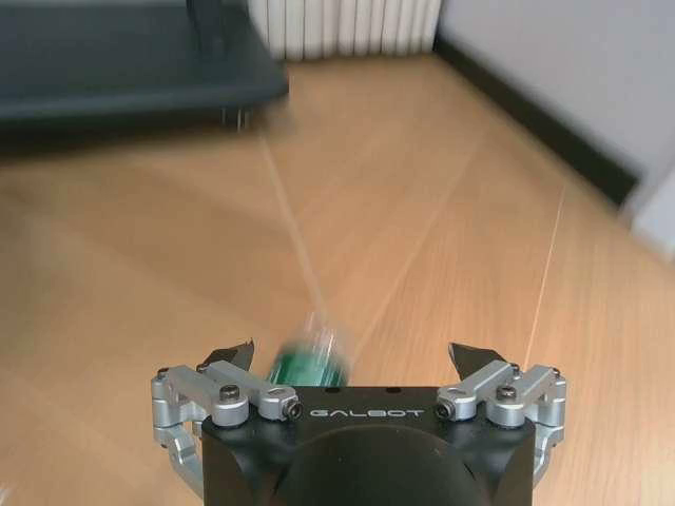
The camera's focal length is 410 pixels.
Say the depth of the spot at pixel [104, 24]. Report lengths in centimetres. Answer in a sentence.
Looking through the camera, the spot at pixel [104, 24] is about 64.1 cm away.

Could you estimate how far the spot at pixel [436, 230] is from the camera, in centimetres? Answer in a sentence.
The spot at pixel [436, 230] is at a depth of 50.4 cm.

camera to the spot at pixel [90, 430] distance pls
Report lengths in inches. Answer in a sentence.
The depth of the spot at pixel [90, 430] is 12.1 in.

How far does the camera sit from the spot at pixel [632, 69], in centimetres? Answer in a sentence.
The spot at pixel [632, 69] sits 53.0 cm from the camera.

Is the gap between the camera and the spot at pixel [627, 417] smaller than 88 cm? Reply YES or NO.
YES

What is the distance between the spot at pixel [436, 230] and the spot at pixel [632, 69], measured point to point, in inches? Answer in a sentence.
The straight-line distance between the spot at pixel [436, 230] and the spot at pixel [632, 69] is 13.3 in.

